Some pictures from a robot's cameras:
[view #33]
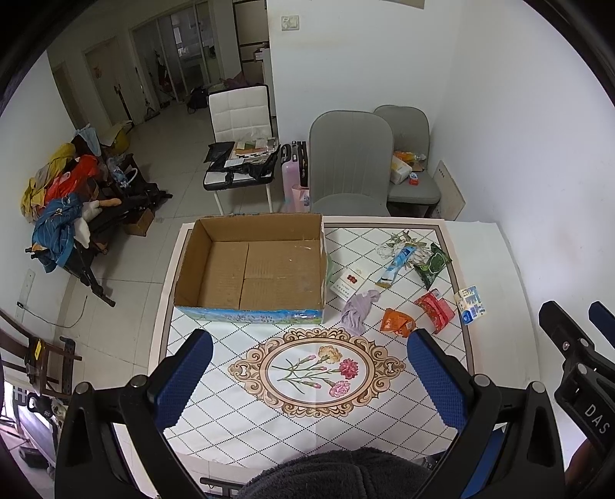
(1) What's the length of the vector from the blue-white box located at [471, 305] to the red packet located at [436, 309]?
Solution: 0.111 m
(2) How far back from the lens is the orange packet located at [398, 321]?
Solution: 0.518 m
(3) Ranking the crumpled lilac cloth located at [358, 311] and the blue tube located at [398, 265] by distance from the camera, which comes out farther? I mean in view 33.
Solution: the blue tube
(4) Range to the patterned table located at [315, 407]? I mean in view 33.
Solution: 0.463 m
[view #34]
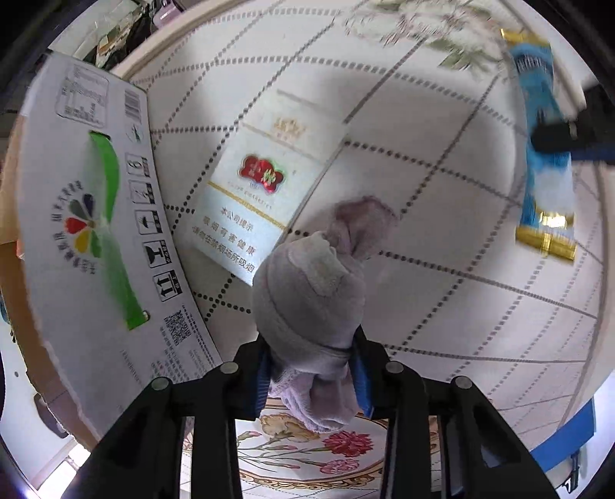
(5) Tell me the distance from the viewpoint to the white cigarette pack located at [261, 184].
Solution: 0.119 m
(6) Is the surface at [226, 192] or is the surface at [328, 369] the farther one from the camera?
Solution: the surface at [226, 192]
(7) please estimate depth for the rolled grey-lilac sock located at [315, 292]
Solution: 0.088 m
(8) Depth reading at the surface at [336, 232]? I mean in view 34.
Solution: 0.093 m
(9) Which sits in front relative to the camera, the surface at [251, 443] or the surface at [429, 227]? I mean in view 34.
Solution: the surface at [429, 227]
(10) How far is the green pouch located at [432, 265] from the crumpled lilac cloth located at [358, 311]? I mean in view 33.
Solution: 0.261 m
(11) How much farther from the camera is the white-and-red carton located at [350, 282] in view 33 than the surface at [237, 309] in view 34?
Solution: 0.473 m
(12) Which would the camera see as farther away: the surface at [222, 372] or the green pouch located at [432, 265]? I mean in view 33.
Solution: the green pouch located at [432, 265]
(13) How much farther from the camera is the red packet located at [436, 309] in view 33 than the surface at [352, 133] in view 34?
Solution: 0.437 m
